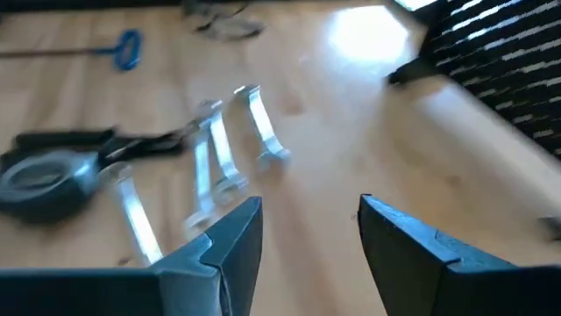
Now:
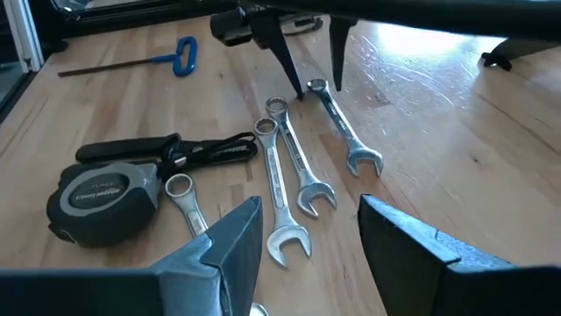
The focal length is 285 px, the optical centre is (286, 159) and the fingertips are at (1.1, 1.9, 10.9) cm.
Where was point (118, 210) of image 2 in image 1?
[56, 193]
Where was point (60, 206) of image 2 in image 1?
[1, 188]
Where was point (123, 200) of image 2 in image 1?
[61, 185]
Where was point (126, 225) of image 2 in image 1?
[65, 205]
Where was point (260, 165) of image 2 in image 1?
[188, 159]
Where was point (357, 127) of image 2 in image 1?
[274, 131]
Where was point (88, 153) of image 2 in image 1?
[29, 138]
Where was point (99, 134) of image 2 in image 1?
[38, 121]
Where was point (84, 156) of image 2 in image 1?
[24, 141]
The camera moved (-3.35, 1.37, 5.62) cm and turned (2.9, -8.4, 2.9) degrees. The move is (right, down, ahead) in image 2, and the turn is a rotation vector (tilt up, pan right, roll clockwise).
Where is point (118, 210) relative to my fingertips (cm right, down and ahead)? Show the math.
Match in image 1: (56, 193)
Lens distortion: small
Corrected for the turn = (56, 193) rotated by (-2.9, 8.4, -2.9) degrees = (119, 213)
Disparity in y = 213 - 210 = 3 px, too small to triangulate
Estimated depth ≈ 17.9 cm
Right of the camera = (x - centre x) * depth / focal length = (118 - 286) * 17.9 / 285 = -10.6 cm
Down from the camera = (y - centre y) * depth / focal length = (210 - 159) * 17.9 / 285 = 3.2 cm
From the fingertips = (right, down, depth) - fingertips = (-10.6, 3.2, 17.9) - (1.1, 1.9, 10.9) = (-11.7, 1.3, 7.0) cm
Between the fingers? no
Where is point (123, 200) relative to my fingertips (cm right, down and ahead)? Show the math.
Match in image 1: (61, 185)
Lens distortion: small
Corrected for the turn = (61, 185) rotated by (-2.9, 8.4, -2.9) degrees = (123, 206)
Disparity in y = 206 - 200 = 6 px, too small to triangulate
Estimated depth ≈ 18.3 cm
Right of the camera = (x - centre x) * depth / focal length = (123 - 286) * 18.3 / 285 = -10.5 cm
Down from the camera = (y - centre y) * depth / focal length = (200 - 159) * 18.3 / 285 = 2.6 cm
From the fingertips = (right, down, depth) - fingertips = (-10.5, 2.6, 18.3) - (1.1, 1.9, 10.9) = (-11.6, 0.7, 7.4) cm
Between the fingers? no
